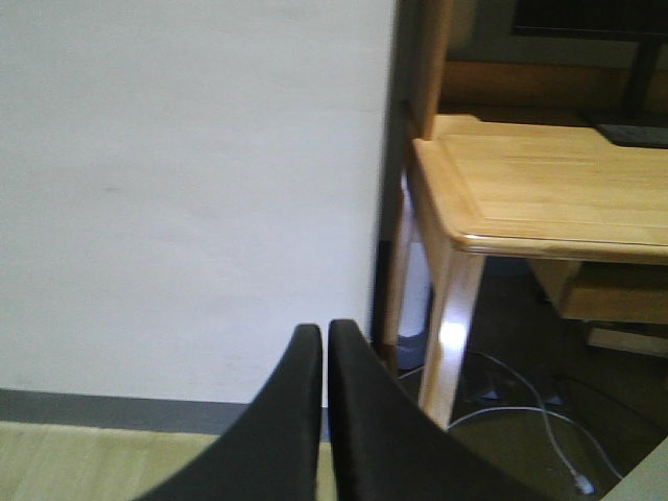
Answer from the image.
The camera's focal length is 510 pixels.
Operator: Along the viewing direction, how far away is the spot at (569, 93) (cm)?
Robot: About 99 centimetres
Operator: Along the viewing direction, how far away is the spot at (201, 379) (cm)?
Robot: About 108 centimetres
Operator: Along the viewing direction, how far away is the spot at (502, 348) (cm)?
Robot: About 148 centimetres
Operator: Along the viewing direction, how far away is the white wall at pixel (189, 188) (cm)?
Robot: About 87 centimetres
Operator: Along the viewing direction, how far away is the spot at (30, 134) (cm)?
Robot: About 83 centimetres
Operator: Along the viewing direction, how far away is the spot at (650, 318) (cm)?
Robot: About 61 centimetres
